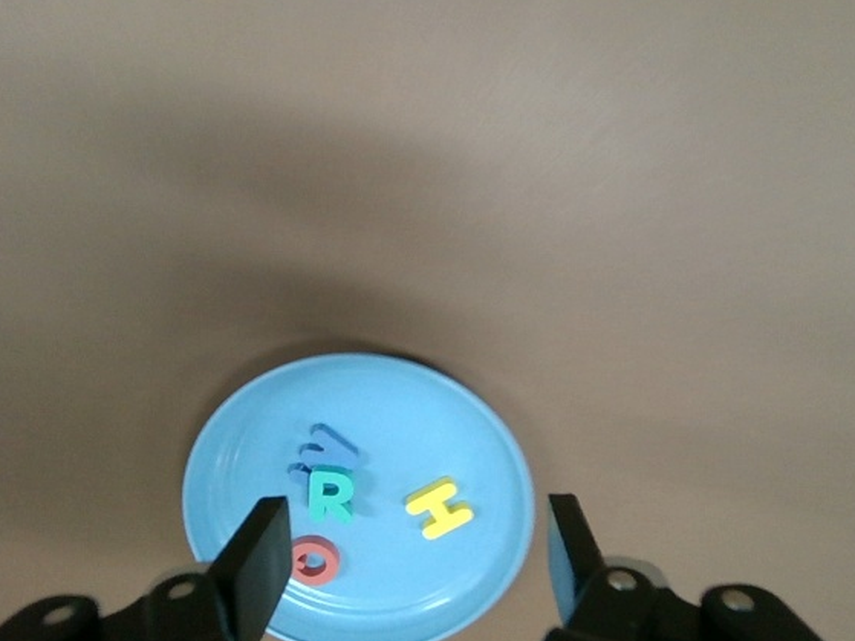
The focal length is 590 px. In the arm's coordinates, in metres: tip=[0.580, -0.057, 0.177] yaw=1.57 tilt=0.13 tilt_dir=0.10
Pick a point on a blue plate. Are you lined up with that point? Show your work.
Blue plate: pixel (404, 588)
Going straight down, the gripper lands at: (431, 330)
Offset right in the image ≈ -0.021 m
Offset up in the image ≈ -0.168 m
Image right, in the arm's axes = (cos(yaw), sin(yaw)) = (cos(1.57), sin(1.57)) = (0.001, 1.000)
Image up, in the arm's axes = (-sin(yaw), cos(yaw)) = (-1.000, 0.001)
Move = offset right × image right + offset up × image up = -0.021 × (0.001, 1.000) + (-0.168) × (-1.000, 0.001) = (0.168, -0.021) m
Goal = tip + move = (0.580, -0.057) + (0.168, -0.021) = (0.748, -0.078) m
Length of the move = √(0.168² + (-0.021)²) = 0.169 m
Lined up (within 0.02 m)? 0.169 ≥ 0.02, so no
